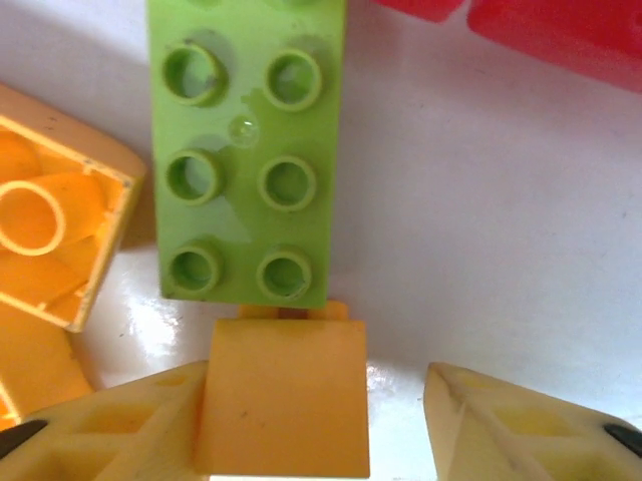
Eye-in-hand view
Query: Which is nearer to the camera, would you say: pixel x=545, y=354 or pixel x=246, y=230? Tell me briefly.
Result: Should be pixel x=246, y=230.
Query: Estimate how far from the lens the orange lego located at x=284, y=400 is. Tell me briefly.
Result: I'd estimate 74mm.
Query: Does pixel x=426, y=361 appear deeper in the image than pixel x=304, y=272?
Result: yes
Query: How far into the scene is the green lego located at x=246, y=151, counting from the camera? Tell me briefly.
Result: Close to 69mm.
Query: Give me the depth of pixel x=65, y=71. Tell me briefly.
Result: 83mm, roughly.
